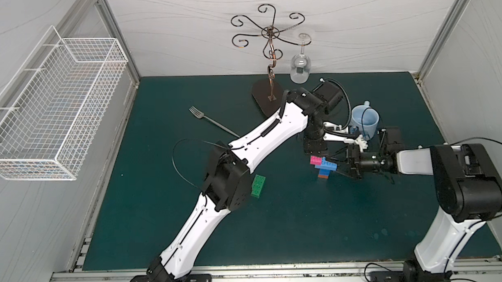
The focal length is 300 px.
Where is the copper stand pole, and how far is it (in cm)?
(270, 34), 91.6 cm
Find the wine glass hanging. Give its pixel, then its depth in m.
(300, 67), 1.001 m
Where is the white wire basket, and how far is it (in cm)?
(45, 119), 69.9 cm
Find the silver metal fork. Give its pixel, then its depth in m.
(196, 112), 1.133 m
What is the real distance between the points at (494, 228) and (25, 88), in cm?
130.1
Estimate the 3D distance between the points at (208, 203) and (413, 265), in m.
0.485
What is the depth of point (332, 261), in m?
0.804
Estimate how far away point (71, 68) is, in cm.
80.7
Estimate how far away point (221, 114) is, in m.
1.119
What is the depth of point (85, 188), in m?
0.918
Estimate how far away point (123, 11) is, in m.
1.037
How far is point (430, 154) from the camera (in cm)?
57.6
